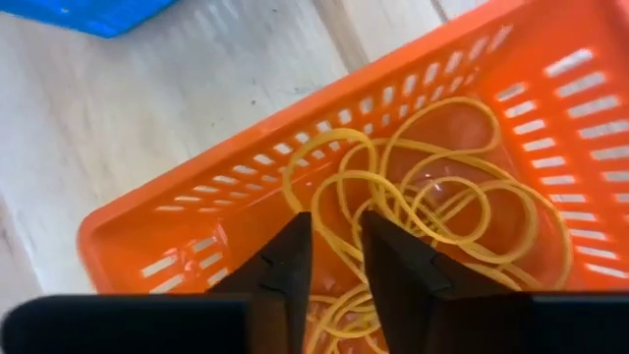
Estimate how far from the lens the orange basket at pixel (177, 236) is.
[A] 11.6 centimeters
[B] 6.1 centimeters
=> [A]
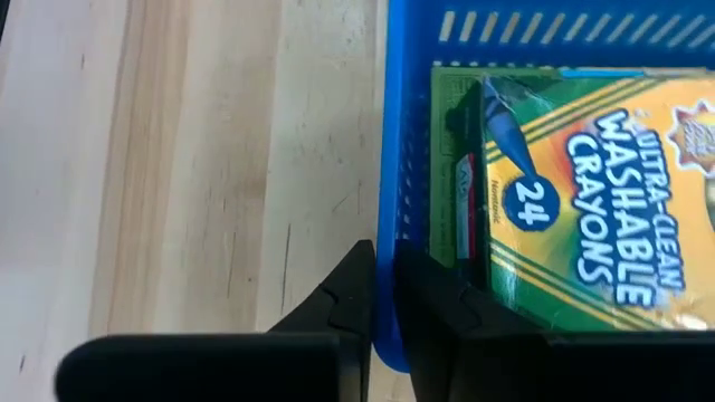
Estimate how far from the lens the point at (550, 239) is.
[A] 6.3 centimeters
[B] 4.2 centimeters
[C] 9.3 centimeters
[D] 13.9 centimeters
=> [C]
